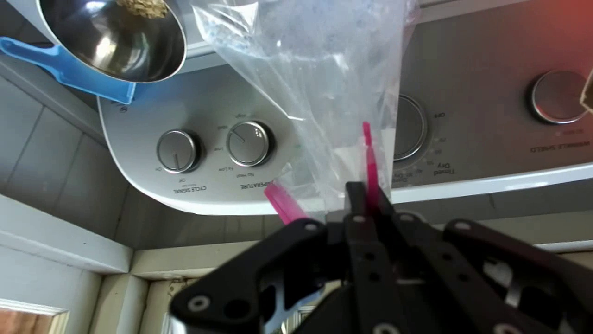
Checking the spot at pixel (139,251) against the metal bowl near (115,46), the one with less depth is the metal bowl near (115,46).
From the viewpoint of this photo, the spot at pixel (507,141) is 0.32 m away.
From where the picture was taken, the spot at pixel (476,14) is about 0.35 m away.
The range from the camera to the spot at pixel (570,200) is 0.52 m.
